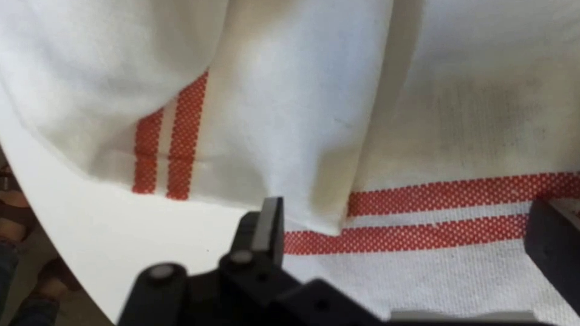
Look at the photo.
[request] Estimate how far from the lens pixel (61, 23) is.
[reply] It's about 115 mm away.
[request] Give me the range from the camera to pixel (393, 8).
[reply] Roughly 157 mm from the viewpoint.
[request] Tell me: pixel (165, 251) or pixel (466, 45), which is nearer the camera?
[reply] Pixel (466, 45), by the look of it.
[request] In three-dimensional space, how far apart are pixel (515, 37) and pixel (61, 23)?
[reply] roughly 140 mm
